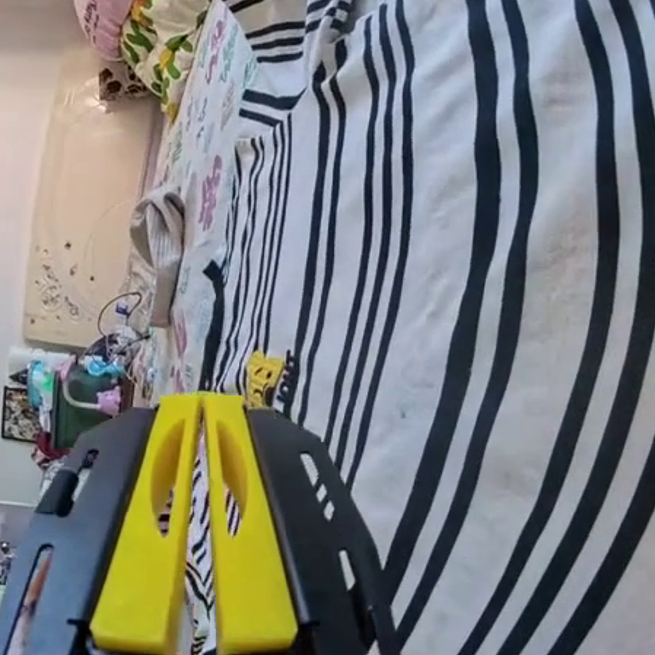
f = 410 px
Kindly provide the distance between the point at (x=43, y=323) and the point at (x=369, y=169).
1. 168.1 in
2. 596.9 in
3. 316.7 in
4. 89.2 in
4.
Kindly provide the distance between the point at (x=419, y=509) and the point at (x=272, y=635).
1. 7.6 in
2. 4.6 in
2.
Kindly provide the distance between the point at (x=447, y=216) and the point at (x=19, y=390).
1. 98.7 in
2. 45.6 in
1.
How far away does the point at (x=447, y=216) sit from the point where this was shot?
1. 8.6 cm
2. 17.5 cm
2.
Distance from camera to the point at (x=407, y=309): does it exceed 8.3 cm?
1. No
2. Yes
2.
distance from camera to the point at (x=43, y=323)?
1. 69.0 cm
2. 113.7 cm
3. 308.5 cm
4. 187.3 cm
4.
